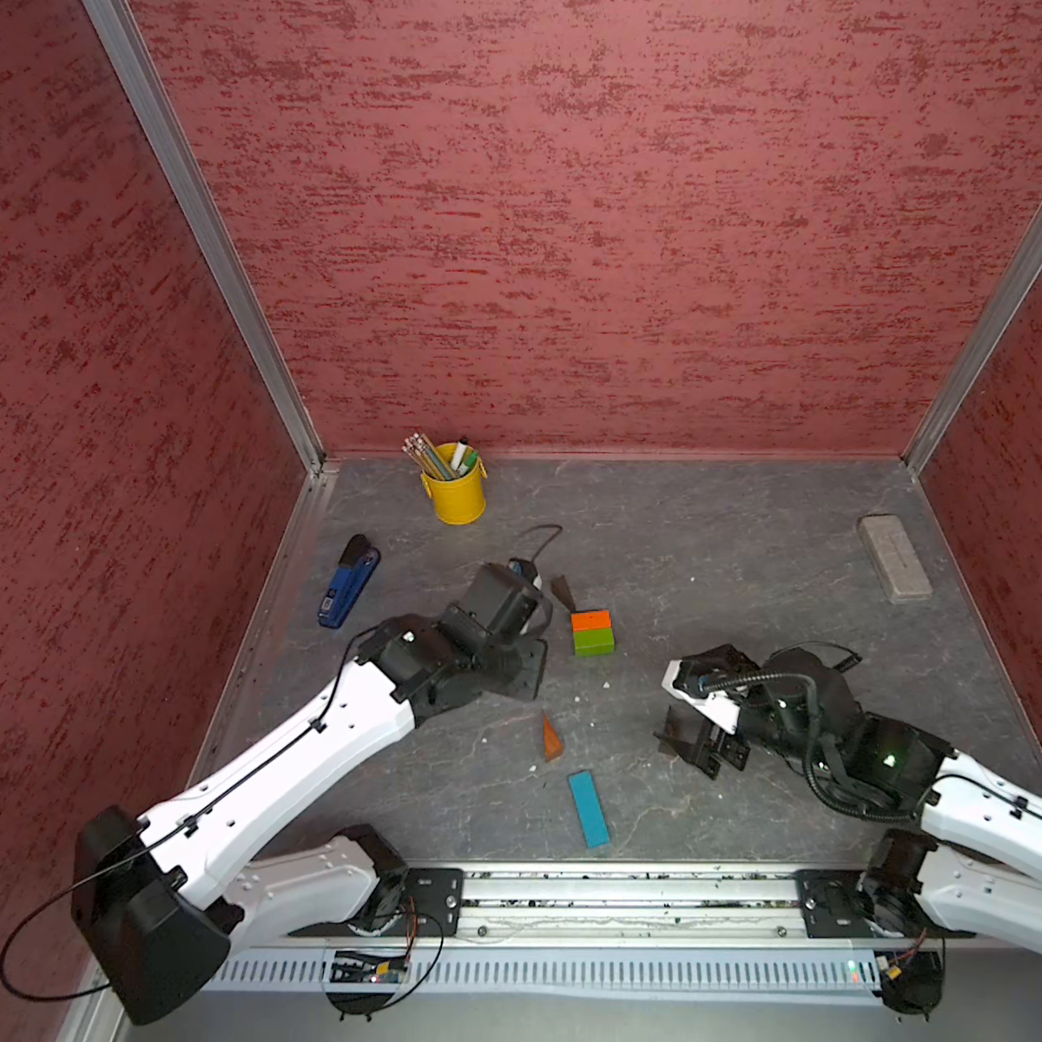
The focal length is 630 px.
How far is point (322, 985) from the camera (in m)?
0.708
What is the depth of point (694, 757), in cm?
66.1
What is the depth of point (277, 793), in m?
0.432
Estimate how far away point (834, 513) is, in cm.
115.2
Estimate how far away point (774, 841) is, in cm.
80.7
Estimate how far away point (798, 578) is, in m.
1.063
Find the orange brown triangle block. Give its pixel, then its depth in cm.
(554, 745), 85.1 cm
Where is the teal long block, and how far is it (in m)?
(584, 788), 0.834 m
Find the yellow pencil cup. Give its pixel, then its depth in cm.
(459, 499), 109.9 cm
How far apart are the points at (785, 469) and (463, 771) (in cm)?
79.8
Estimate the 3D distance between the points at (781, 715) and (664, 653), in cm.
38.6
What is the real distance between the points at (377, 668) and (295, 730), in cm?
7.2
